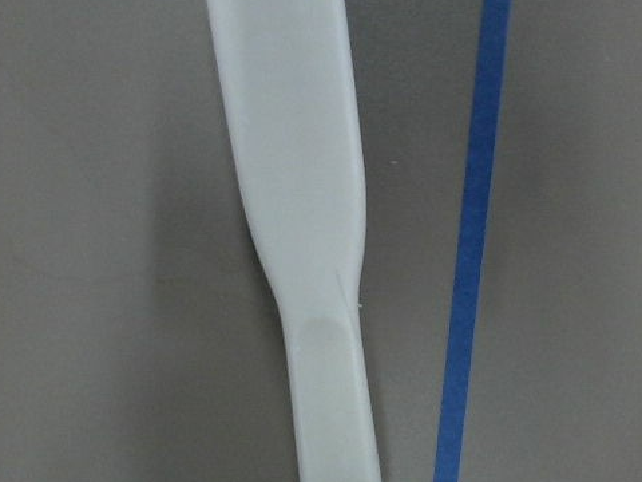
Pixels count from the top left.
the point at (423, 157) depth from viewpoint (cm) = 23
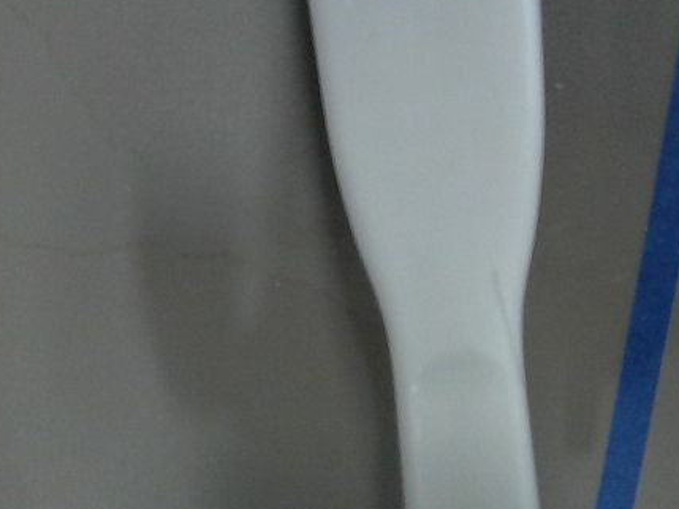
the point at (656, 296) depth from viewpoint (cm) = 18
